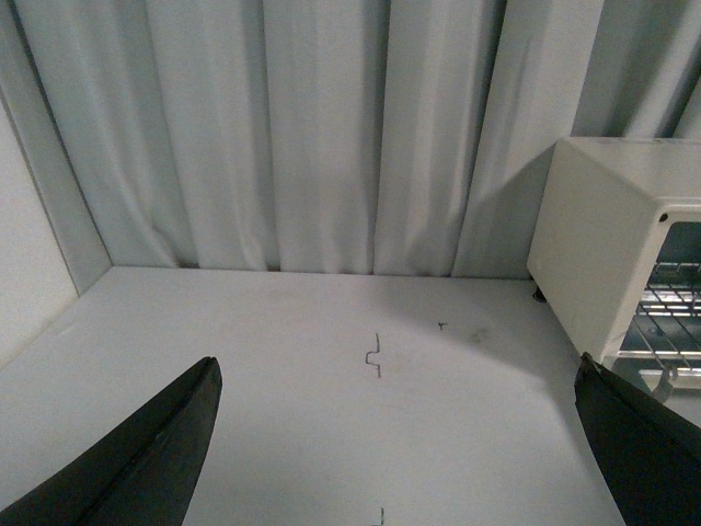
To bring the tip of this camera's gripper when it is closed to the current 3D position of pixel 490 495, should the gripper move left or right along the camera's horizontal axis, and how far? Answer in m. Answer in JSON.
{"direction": "right", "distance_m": 0.100}

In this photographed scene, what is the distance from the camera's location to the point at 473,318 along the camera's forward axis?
0.528m

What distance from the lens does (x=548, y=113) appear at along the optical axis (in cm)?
47.0

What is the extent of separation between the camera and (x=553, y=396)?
422 mm

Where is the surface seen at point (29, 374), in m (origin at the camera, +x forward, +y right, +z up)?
(0.444, -0.329, -0.107)

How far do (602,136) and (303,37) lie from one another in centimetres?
35.2

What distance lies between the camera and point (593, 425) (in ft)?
0.302

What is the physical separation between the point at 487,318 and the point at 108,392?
16.52 inches

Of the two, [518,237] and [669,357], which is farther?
[518,237]

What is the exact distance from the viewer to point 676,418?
0.256 feet

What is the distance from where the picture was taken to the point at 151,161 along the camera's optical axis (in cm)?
52.5

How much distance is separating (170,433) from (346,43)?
44.6 cm

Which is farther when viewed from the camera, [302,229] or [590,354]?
[302,229]

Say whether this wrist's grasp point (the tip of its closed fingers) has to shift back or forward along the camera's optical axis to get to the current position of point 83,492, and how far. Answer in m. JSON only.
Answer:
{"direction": "back", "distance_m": 0.040}

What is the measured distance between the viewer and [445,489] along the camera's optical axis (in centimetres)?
34.2

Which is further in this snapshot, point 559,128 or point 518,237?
point 518,237

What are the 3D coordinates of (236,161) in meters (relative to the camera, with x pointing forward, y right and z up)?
(0.515, -0.135, 0.127)

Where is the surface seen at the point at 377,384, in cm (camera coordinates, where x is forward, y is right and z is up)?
(43.8, 2.7, -11.5)

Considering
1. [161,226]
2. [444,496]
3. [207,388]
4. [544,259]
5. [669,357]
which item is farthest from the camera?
[161,226]

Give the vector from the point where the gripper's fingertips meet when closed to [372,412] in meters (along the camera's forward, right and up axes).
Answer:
(0.305, 0.012, -0.112)

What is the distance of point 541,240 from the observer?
0.527 meters

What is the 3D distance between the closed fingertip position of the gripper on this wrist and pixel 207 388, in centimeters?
4.0

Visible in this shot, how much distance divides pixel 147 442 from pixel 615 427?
8.6cm

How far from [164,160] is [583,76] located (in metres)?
0.477

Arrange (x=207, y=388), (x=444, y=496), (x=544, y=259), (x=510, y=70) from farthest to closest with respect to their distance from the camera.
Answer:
(x=544, y=259), (x=510, y=70), (x=444, y=496), (x=207, y=388)

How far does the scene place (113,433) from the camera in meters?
0.073

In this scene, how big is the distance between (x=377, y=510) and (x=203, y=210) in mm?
398
